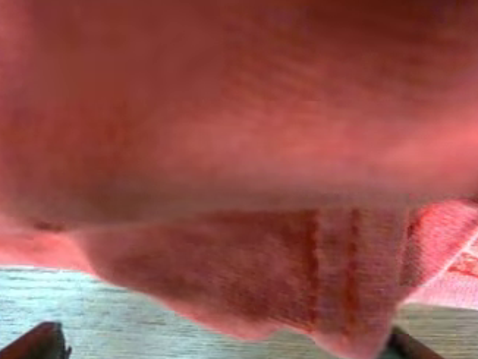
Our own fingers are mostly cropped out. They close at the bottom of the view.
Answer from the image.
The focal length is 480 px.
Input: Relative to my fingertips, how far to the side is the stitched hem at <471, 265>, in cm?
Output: Best guess: 4.6 cm right.
